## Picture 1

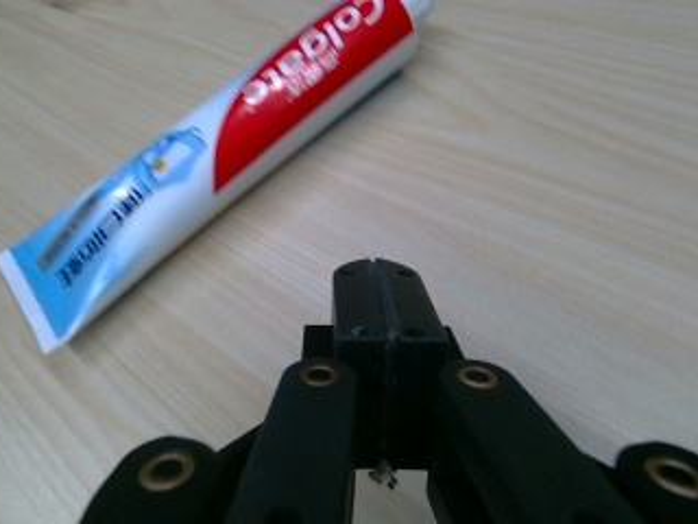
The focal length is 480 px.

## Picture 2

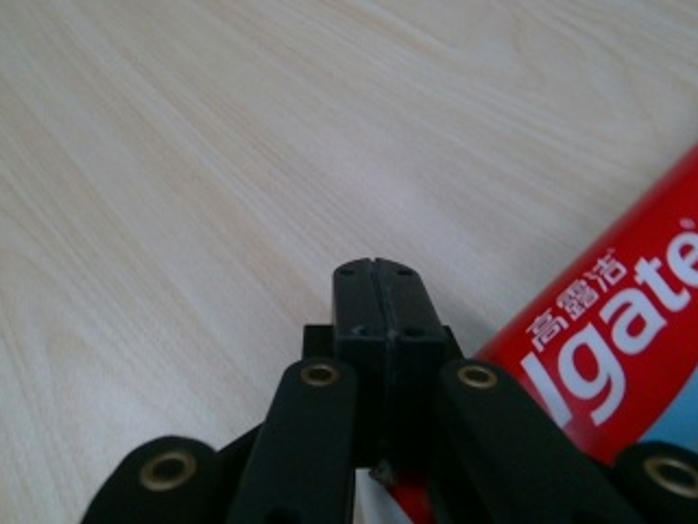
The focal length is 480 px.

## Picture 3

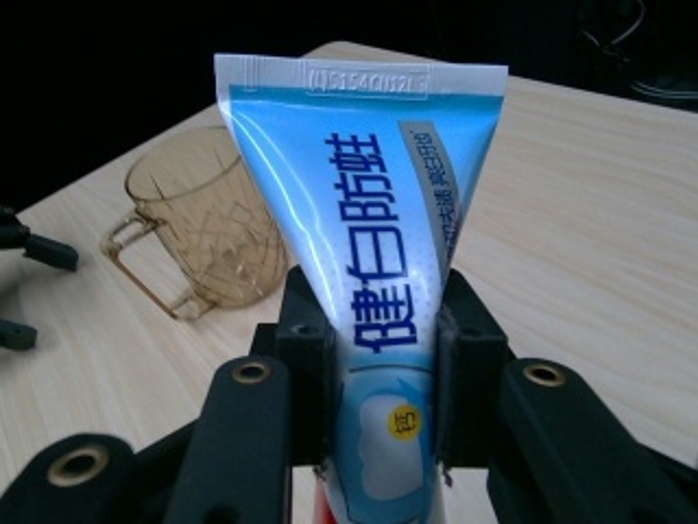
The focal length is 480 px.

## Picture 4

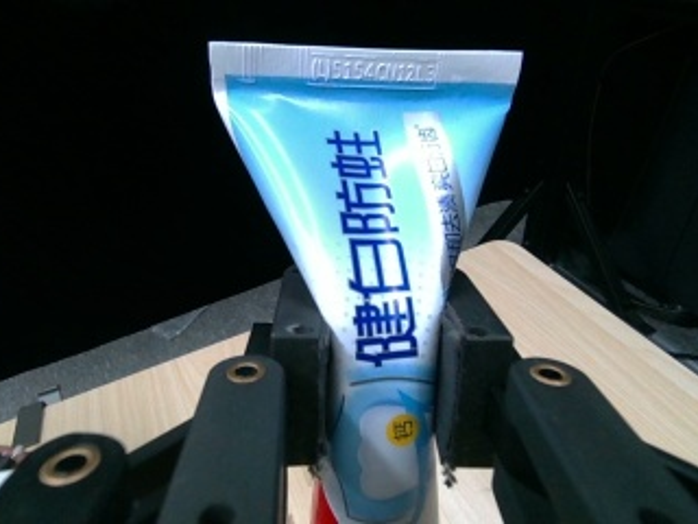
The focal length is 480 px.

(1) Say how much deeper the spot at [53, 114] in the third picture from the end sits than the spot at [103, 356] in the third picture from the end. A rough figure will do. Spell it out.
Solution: five centimetres
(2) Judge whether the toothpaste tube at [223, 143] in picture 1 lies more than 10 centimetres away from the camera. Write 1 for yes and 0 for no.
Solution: 1
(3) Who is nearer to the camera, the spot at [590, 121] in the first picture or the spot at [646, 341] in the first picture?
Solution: the spot at [646, 341] in the first picture
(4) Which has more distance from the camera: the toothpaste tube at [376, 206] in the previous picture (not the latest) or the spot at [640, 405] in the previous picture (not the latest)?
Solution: the spot at [640, 405] in the previous picture (not the latest)
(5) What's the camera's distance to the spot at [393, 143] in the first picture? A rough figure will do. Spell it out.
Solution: twenty centimetres
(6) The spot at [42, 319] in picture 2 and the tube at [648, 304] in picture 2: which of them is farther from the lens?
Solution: the spot at [42, 319] in picture 2
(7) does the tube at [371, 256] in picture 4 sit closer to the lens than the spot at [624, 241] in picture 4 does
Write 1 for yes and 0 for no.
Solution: 1
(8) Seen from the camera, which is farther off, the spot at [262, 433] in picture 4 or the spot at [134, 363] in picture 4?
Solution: the spot at [134, 363] in picture 4
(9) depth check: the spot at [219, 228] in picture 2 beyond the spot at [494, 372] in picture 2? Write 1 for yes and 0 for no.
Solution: 1
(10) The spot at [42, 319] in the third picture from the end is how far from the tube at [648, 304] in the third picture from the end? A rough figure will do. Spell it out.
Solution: sixteen centimetres
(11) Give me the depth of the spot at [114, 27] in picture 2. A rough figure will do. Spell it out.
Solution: twenty centimetres
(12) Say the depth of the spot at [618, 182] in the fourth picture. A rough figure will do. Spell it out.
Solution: one hundred twenty-four centimetres
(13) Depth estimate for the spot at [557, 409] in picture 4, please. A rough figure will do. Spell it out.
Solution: six centimetres
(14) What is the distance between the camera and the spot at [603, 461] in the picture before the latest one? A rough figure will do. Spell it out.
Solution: five centimetres
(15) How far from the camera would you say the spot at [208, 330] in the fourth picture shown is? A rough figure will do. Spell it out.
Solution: one hundred thirty centimetres
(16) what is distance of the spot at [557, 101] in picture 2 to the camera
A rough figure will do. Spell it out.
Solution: fifteen centimetres
